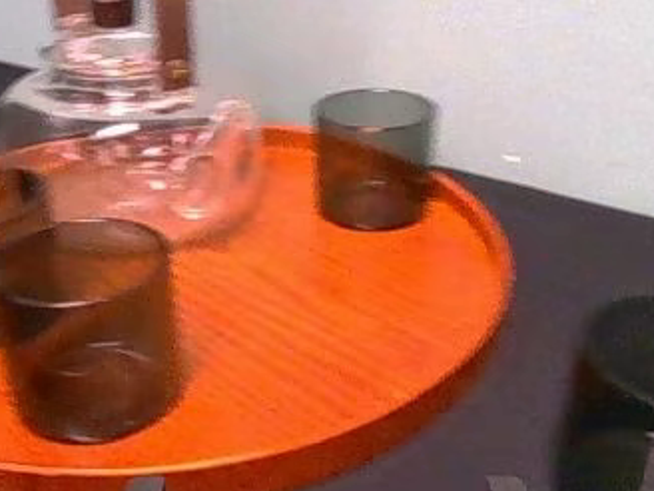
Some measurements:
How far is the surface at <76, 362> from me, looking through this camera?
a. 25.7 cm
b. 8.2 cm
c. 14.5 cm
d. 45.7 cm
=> a
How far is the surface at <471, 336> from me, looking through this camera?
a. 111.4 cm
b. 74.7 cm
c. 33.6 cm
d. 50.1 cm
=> c
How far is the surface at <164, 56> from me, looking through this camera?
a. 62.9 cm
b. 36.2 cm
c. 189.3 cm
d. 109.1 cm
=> b
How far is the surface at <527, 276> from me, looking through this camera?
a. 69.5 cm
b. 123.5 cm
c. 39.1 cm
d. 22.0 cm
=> c
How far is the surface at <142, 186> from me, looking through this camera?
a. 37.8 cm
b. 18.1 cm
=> a
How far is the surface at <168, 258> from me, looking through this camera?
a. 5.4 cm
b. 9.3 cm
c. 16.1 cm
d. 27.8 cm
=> d
